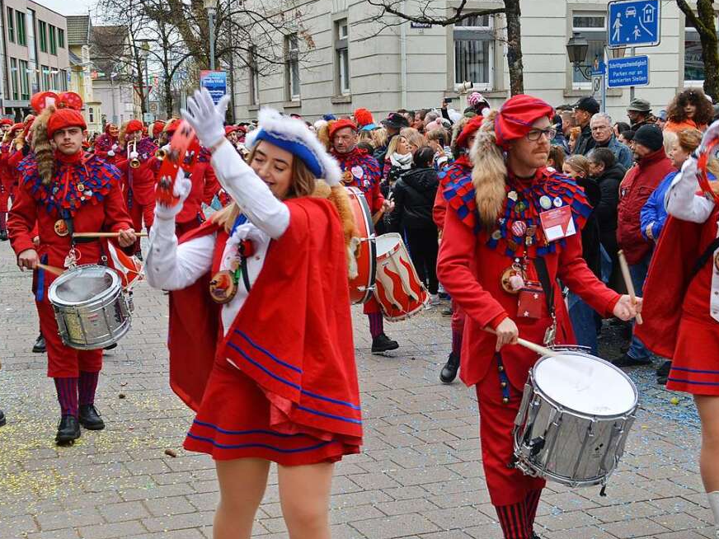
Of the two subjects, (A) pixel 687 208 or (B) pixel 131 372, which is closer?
(A) pixel 687 208

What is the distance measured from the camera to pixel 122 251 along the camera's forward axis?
21.2 ft

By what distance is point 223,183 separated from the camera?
311 cm

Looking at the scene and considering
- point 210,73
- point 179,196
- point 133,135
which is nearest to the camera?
point 179,196

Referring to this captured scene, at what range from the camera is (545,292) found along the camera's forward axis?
422 cm

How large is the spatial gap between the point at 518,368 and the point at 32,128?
3.74m

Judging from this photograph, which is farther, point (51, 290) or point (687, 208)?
point (51, 290)

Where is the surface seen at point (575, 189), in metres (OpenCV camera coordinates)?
(0.94, -0.35, 4.31)

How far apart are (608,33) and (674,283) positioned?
28.6 feet

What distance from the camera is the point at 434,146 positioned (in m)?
10.6

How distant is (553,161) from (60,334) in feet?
12.0

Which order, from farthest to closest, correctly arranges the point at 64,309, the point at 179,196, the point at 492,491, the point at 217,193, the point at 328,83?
the point at 328,83
the point at 217,193
the point at 64,309
the point at 492,491
the point at 179,196

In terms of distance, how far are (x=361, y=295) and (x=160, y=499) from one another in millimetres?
2497

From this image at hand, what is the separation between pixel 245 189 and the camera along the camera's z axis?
306 cm

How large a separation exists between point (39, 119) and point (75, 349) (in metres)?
1.54

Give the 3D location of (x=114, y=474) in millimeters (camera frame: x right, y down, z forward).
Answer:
(-1392, 1163, 5580)

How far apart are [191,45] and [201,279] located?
2544cm

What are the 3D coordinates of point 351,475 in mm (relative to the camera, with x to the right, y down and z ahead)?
(-44, 1160, 5546)

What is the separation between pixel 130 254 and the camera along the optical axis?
8065 mm

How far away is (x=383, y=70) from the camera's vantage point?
75.5 ft

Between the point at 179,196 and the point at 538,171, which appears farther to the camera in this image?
the point at 538,171

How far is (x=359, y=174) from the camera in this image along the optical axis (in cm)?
860

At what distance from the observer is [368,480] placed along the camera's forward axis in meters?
5.48
